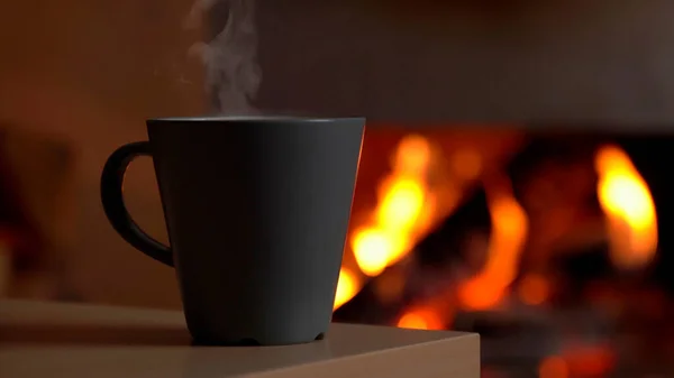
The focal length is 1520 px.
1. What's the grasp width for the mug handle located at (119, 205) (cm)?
3.2
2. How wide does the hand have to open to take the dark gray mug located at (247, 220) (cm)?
9.2
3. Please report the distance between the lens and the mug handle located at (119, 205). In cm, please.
67.3
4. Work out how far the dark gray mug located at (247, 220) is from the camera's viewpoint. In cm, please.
62.3
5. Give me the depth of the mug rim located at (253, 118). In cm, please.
64.4
